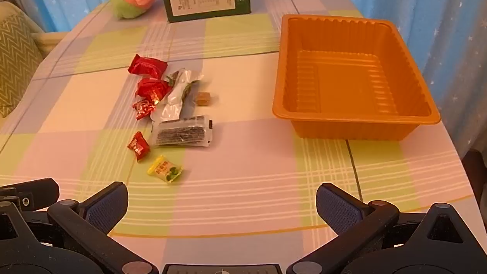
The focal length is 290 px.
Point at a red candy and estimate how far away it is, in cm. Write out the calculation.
Location: (148, 66)
Endpoints: (131, 63), (164, 71)
Span in pixels = √((164 - 131)² + (71 - 63)²) = 34 px
Actual span ≈ 6.3 cm
Distance = focal length · actual span / span in pixels = 290 · 6.3 / 34 = 53.7 cm
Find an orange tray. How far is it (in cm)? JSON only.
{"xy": [348, 77], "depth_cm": 45.8}
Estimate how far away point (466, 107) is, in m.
0.895
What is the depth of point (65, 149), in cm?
41.9
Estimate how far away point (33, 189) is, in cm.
15.3
